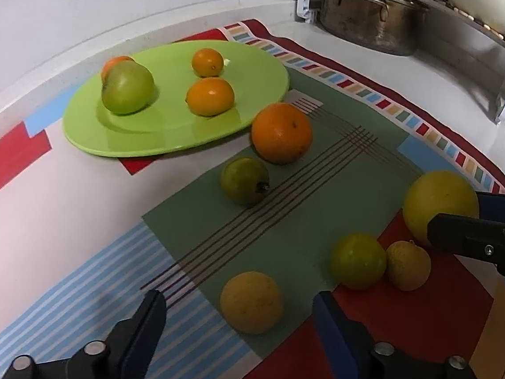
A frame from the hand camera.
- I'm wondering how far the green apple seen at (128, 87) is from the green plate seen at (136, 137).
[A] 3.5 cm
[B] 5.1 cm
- [B]
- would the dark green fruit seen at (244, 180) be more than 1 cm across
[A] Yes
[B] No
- [A]
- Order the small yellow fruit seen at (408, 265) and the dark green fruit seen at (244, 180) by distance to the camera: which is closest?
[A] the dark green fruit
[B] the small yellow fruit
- [B]
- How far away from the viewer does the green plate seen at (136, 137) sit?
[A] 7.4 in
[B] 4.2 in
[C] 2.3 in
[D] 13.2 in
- [A]
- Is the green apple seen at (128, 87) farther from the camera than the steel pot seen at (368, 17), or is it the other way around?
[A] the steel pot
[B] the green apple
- [A]
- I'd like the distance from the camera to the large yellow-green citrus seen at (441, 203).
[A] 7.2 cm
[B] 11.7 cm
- [B]
